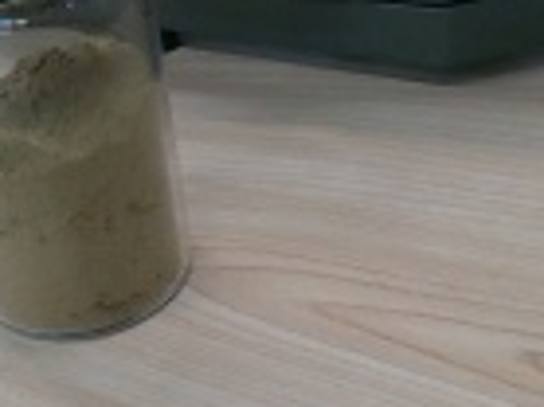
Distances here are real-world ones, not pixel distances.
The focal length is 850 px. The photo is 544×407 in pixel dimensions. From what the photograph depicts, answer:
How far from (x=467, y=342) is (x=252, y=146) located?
0.344 feet

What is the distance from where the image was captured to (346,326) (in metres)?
0.191

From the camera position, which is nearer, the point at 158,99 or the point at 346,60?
the point at 158,99

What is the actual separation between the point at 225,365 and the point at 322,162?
3.46 inches

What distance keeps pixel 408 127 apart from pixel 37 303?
130 mm

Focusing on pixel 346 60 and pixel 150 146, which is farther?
pixel 346 60

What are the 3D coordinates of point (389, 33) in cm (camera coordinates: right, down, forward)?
(3.5, -5.2, 28.0)

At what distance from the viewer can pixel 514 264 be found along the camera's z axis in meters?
0.205

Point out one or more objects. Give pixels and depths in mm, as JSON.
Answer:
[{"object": "brown spice jar", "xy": [41, 123], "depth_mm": 165}]

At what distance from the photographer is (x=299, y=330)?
191mm

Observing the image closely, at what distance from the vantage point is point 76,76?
0.164m

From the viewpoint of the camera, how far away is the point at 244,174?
25.2 centimetres

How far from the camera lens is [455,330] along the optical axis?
0.615ft

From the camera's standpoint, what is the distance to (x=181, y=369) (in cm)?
18.3

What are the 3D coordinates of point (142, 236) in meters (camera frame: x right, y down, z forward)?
(-0.029, 0.007, 0.188)

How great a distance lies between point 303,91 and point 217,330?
0.397 feet

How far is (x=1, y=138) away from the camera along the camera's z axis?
0.544 feet
